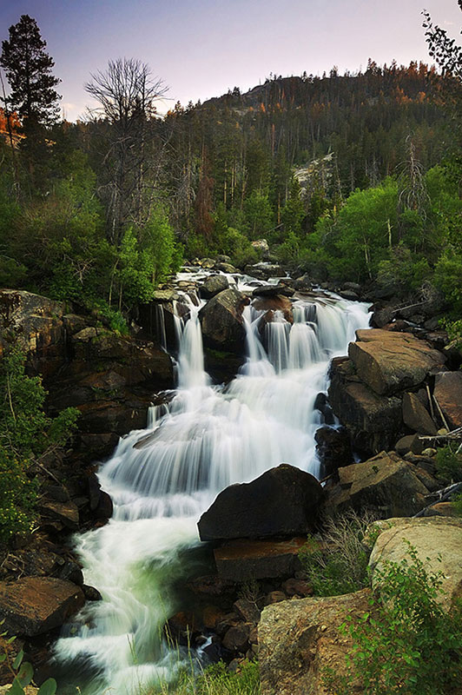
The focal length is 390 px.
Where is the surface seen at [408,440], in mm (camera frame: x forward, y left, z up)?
(11547, -5199, -2707)

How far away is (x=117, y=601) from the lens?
901 cm

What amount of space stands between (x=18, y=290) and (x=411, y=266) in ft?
60.3

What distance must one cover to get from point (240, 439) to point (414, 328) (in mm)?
9125

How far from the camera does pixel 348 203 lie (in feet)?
92.3

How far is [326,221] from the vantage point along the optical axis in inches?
1320

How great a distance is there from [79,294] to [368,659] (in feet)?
53.8

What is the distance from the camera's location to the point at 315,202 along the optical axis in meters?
49.0

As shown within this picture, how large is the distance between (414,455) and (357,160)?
221ft

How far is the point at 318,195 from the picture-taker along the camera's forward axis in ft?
167

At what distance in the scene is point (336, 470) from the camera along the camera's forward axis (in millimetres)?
12695

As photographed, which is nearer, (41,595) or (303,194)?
(41,595)

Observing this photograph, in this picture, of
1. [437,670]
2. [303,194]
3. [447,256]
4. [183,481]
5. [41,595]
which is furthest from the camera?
[303,194]

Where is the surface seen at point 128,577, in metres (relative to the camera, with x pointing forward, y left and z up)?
(9.76, 2.52, -5.68)

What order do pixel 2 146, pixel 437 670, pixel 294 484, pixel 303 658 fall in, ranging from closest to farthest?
1. pixel 437 670
2. pixel 303 658
3. pixel 294 484
4. pixel 2 146

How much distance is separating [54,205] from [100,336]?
6.77 meters

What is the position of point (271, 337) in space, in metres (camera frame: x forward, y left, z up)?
(18.72, -1.92, 0.47)

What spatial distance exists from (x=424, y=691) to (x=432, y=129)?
8971cm

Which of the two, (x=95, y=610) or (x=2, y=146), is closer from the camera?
(x=95, y=610)

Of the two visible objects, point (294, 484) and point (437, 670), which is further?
point (294, 484)

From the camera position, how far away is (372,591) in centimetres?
476

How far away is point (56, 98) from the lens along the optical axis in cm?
2884

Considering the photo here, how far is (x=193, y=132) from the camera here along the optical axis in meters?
47.8
